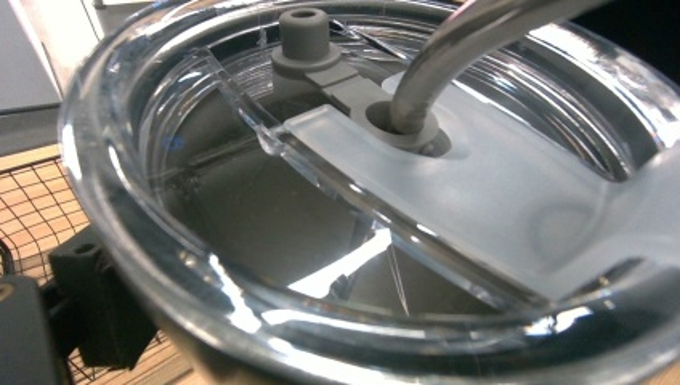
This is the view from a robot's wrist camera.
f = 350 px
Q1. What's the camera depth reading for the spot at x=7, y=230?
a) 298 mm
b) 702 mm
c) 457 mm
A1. a

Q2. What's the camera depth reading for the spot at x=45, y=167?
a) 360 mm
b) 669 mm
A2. a

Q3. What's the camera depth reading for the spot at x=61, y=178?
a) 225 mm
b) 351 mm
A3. b

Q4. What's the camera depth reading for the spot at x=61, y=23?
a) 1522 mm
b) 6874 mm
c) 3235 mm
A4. a

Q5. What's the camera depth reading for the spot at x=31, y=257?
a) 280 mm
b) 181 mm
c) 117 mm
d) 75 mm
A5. a

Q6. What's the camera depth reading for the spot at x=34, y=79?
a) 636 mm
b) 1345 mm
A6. b

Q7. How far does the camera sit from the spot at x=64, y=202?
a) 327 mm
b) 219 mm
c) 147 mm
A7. a

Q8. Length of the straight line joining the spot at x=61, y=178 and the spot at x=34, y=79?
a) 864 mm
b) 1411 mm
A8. b

